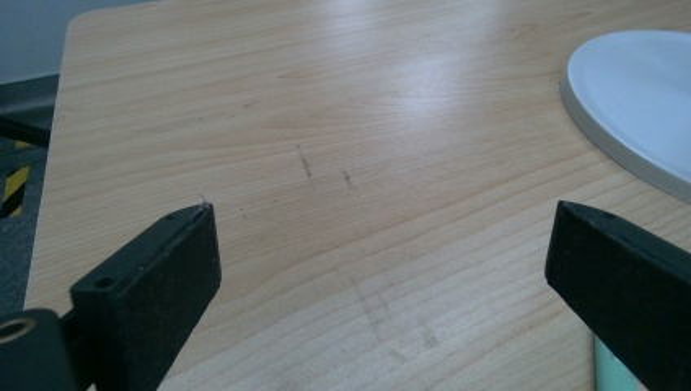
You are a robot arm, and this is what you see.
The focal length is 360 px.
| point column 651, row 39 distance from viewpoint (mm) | 301 |
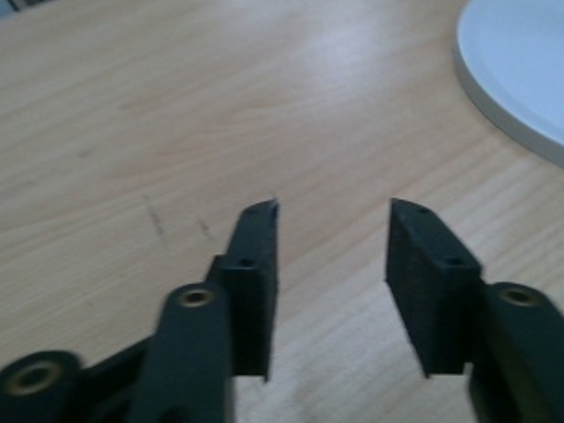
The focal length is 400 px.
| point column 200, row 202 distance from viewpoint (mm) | 213 |
